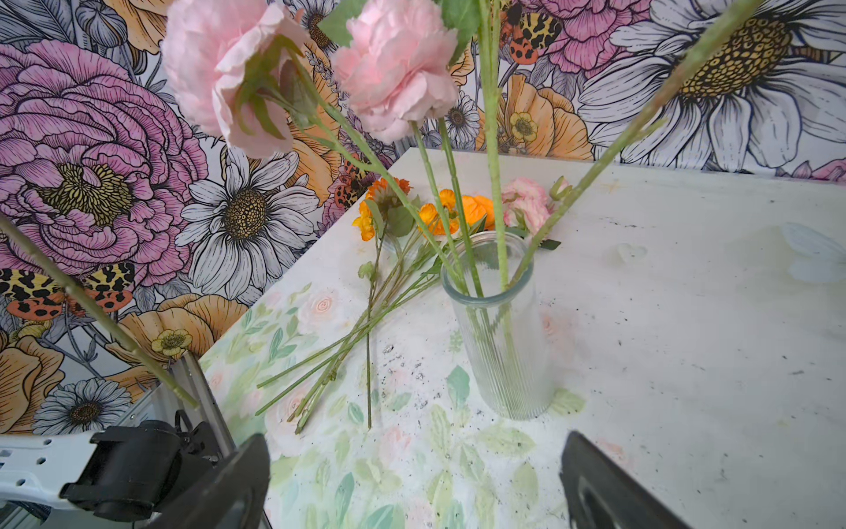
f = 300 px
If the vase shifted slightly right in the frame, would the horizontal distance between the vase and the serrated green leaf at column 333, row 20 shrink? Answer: no
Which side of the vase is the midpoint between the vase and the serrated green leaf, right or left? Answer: left
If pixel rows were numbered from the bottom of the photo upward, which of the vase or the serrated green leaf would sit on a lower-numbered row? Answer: the vase
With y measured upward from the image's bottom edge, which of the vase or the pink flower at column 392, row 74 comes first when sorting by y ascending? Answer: the vase
